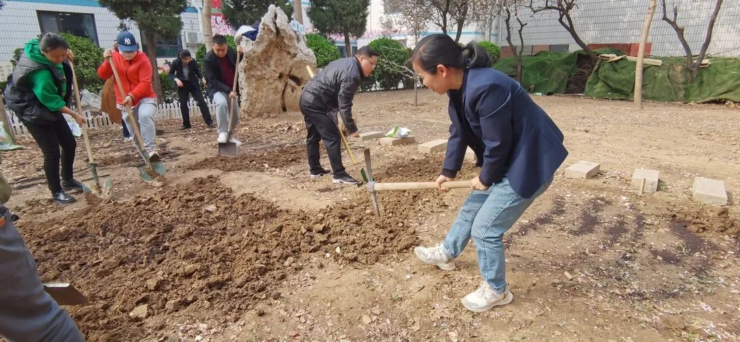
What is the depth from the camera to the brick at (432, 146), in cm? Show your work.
Edges: (417, 149), (447, 142)
Physical size across the view ≈ 40.9 cm
Size in the image = sqrt((447 - 417)^2 + (149 - 142)^2) = 31 px
Focal length ≈ 420 px
Distance = focal length * physical size / size in the image = 420 * 40.9 / 31 = 554.1 cm
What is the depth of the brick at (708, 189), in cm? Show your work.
Edges: (692, 191), (726, 191)
Physical size across the view ≈ 30.2 cm
Size in the image = 726 - 692 = 34 px
Distance = focal length * physical size / size in the image = 420 * 30.2 / 34 = 373.1 cm
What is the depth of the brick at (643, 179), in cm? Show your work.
Edges: (631, 180), (659, 180)
Physical size across the view ≈ 26.5 cm
Size in the image = 659 - 631 = 28 px
Distance = focal length * physical size / size in the image = 420 * 26.5 / 28 = 397.5 cm
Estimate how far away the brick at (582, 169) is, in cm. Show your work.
Edges: (565, 170), (600, 170)
Physical size across the view ≈ 36.2 cm
Size in the image = 600 - 565 = 35 px
Distance = focal length * physical size / size in the image = 420 * 36.2 / 35 = 434.4 cm
